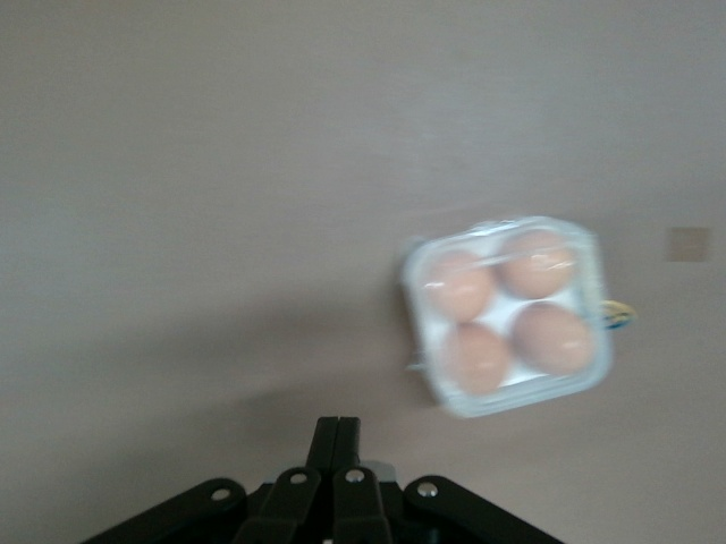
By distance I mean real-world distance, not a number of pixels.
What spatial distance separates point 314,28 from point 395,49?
0.05m

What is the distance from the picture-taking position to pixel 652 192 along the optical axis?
0.29 m

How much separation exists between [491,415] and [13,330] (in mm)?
321

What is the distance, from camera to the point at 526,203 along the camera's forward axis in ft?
0.95

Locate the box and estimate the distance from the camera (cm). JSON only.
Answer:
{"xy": [507, 319], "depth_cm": 26.2}

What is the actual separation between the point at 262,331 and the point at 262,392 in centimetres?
4.2

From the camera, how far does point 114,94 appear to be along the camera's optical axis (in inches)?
10.61

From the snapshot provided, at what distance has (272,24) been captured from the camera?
270mm

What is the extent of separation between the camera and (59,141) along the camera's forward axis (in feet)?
0.89

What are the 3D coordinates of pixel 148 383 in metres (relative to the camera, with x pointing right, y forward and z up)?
(-0.144, 0.288, -0.070)

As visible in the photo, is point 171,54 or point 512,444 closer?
point 171,54

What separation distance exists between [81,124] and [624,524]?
458 millimetres

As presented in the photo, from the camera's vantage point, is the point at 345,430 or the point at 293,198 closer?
the point at 345,430

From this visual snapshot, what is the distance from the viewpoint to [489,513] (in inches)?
3.93

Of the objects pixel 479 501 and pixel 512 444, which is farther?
pixel 512 444

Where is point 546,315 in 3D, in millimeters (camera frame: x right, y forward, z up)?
(104, 254, -22)

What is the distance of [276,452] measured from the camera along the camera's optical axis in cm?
29.7

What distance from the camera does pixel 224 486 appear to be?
0.11 metres
